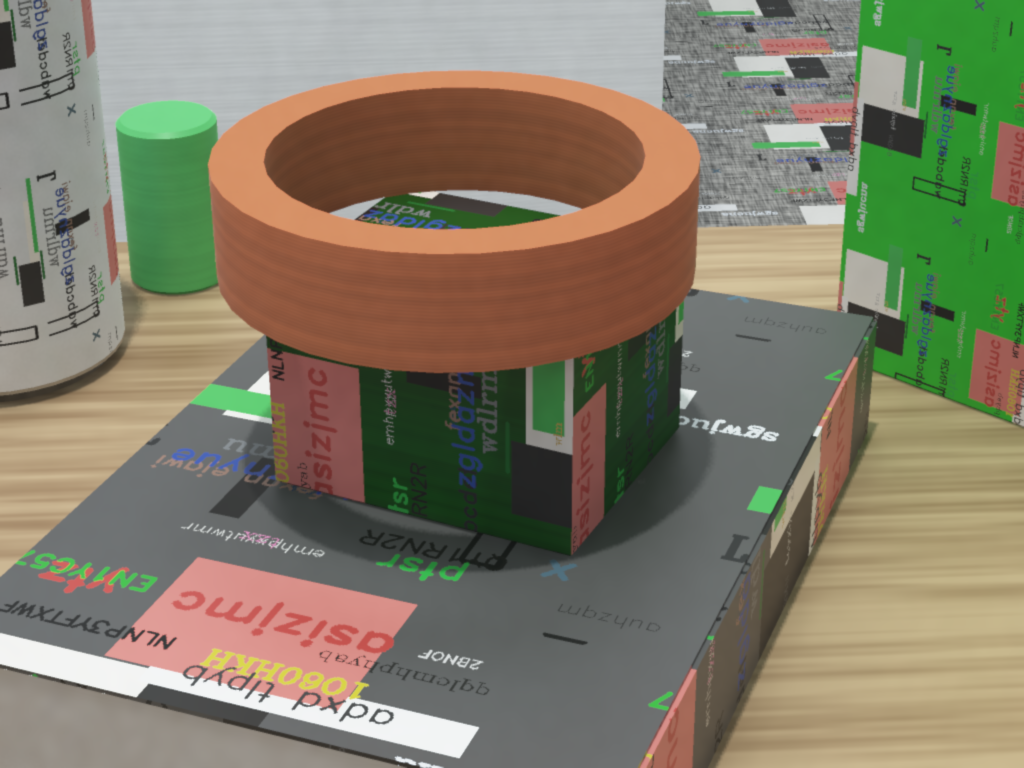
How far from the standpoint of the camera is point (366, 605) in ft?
1.305

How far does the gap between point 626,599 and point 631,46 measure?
1.291 metres

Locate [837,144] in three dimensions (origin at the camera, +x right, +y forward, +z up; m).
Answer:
(0.416, 2.646, 0.306)

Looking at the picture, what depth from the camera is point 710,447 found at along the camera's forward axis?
45.1 centimetres

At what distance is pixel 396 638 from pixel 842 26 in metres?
2.784

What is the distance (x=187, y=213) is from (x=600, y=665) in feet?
0.822

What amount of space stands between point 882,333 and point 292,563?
0.200 m

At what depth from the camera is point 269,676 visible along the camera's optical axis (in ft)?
1.239

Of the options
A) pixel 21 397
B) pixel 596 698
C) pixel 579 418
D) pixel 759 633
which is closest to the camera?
pixel 596 698

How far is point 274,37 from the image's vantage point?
1631 millimetres

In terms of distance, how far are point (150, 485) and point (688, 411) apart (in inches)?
4.73

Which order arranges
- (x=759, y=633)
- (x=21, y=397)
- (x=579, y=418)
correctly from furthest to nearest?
(x=21, y=397)
(x=759, y=633)
(x=579, y=418)

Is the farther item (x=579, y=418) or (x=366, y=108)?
(x=366, y=108)

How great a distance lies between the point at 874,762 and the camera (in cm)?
40.6

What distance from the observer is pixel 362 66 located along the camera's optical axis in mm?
1646

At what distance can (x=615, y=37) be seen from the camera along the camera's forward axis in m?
1.645

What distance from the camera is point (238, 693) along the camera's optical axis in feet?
1.224

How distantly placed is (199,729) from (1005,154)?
0.806ft

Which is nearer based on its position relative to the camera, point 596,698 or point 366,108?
point 596,698

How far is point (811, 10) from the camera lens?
10.273 ft

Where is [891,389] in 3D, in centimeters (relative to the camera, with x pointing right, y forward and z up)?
(9.9, 54.2, -0.1)

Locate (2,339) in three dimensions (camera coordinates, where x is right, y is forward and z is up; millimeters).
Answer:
(-129, 526, 11)
